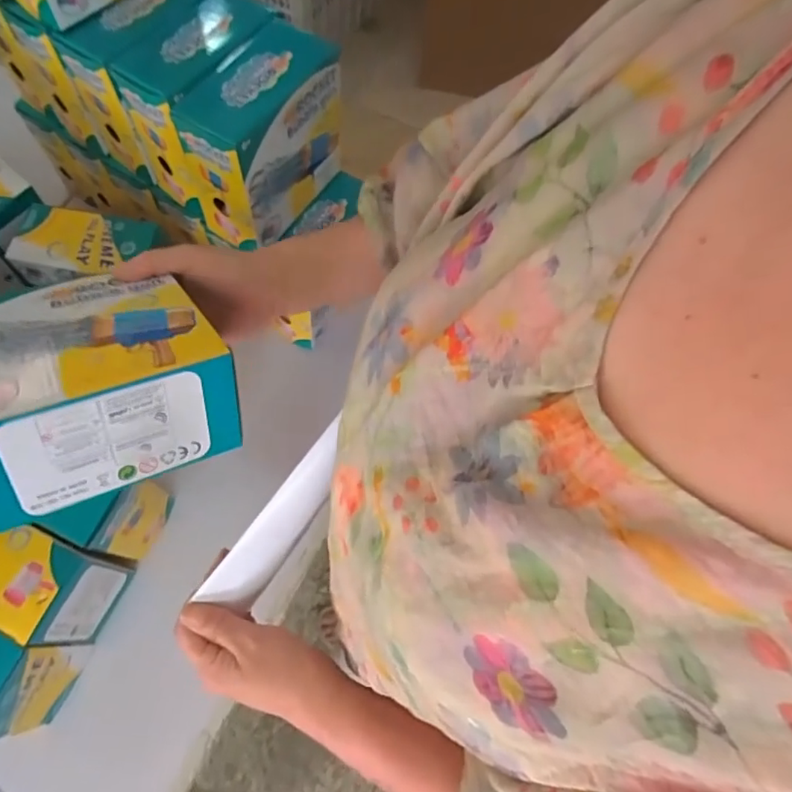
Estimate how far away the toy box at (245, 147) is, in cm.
58.4
